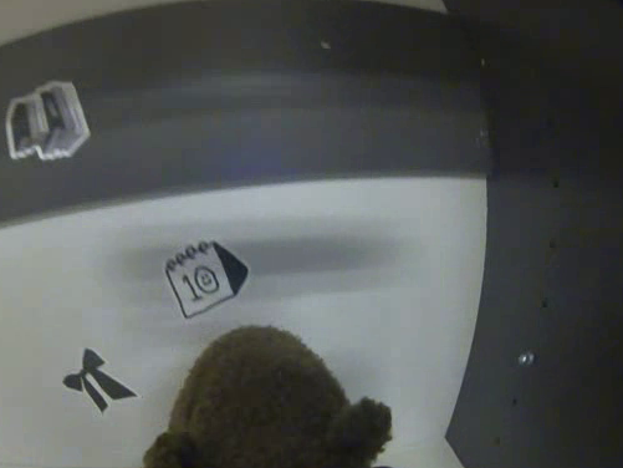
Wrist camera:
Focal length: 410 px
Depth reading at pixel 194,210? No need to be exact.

Roughly 19 cm

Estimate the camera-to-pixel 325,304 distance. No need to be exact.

Roughly 21 cm

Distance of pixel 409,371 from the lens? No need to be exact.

Roughly 23 cm

